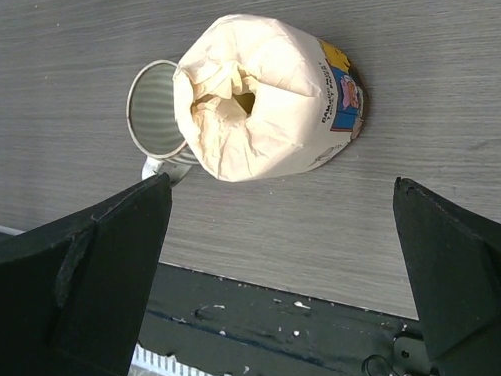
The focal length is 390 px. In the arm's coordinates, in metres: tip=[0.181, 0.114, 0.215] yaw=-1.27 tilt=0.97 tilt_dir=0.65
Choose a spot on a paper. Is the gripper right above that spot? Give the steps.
Paper: pixel (303, 116)
Where the gripper would land: (389, 163)
Gap right in the image ≈ -0.029 m
Gap up in the image ≈ 0.033 m
Image right, in the arm's axes = (cos(yaw), sin(yaw)) = (cos(-1.27), sin(-1.27)) = (0.296, -0.955)
Image up, in the arm's axes = (-sin(yaw), cos(yaw)) = (0.955, 0.296)
Move = gap right × image right + gap up × image up = -0.029 × (0.296, -0.955) + 0.033 × (0.955, 0.296) = (0.023, 0.037) m
Goal = tip + move = (0.181, 0.114) + (0.023, 0.037) = (0.204, 0.151) m
Length of the move = √(0.023² + 0.037²) = 0.044 m
Lined up (within 0.02 m)? 0.044 ≥ 0.02, so no
